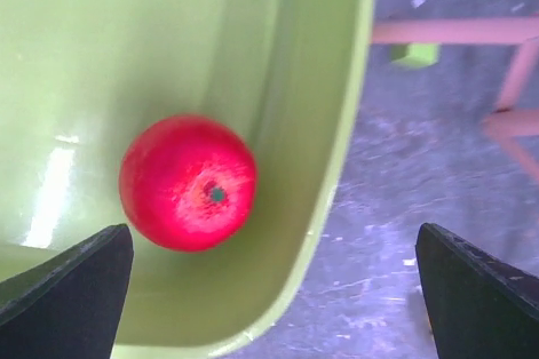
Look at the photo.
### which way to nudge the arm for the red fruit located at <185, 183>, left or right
Left.

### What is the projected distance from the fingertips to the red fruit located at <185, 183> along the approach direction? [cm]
About 7.2 cm.

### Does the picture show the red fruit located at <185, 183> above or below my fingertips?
Above.

